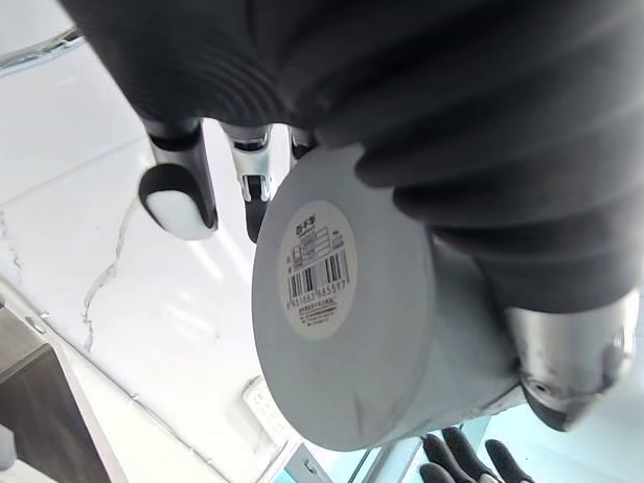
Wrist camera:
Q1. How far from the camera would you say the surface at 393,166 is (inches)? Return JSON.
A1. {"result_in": 2.5}

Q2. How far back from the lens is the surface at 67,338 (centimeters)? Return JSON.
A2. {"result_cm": 50.9}

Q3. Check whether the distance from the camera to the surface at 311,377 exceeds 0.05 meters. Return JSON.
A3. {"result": true}

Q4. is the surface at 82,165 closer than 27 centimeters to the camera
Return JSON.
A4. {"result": false}

